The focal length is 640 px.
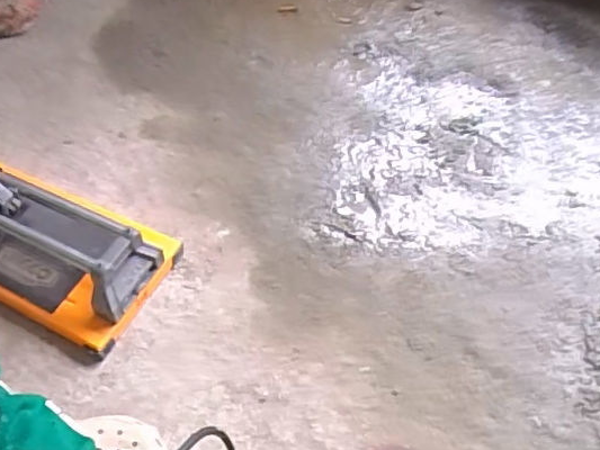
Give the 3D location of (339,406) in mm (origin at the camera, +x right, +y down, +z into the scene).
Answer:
(46, 225, 837)

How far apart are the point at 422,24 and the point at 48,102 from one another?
0.83m

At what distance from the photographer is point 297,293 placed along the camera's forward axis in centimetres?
94.6

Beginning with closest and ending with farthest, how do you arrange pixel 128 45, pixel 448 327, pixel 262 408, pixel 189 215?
pixel 262 408 < pixel 448 327 < pixel 189 215 < pixel 128 45

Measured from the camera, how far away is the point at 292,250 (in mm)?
991

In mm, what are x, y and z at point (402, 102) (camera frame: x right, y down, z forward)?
(193, -235, 1243)

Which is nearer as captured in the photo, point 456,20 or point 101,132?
point 101,132

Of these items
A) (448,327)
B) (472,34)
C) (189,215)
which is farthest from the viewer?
(472,34)

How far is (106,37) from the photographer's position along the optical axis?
1.30m

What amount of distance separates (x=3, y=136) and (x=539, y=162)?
94.7cm

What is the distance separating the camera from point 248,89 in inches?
49.06

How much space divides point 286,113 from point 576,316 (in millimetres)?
583

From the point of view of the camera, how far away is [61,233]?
0.91m

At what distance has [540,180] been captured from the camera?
43.63 inches

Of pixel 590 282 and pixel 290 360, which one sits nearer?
pixel 290 360

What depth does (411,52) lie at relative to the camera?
1346 millimetres

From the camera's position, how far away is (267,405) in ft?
2.73

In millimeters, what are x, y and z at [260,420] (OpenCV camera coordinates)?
(-52, 240, 821)

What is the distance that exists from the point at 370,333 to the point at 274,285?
152mm

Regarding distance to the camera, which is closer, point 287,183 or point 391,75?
point 287,183

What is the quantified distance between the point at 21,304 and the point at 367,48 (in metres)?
0.87

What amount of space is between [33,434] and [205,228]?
0.67m

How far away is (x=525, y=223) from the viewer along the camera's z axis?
41.35 inches
